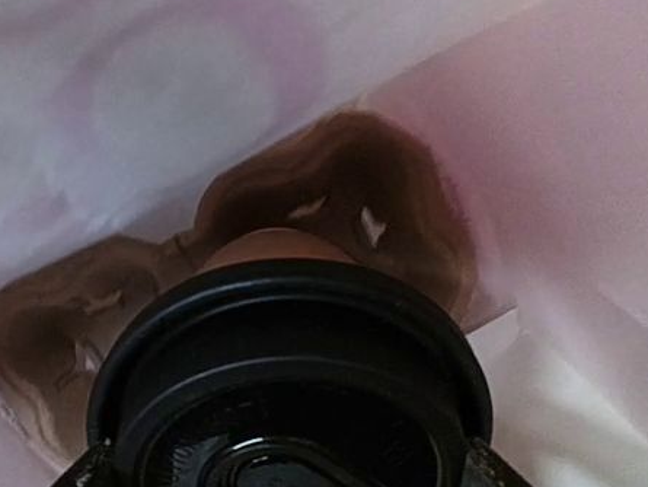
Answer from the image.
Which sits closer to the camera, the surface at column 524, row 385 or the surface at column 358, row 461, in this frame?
surface at column 358, row 461
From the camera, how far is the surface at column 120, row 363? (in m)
0.086
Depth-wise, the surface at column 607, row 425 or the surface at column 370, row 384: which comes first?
surface at column 370, row 384
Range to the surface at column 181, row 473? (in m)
0.080
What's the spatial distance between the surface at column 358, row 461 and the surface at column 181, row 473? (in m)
0.032
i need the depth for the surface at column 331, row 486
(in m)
0.084
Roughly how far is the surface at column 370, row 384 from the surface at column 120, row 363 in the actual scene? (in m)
0.046
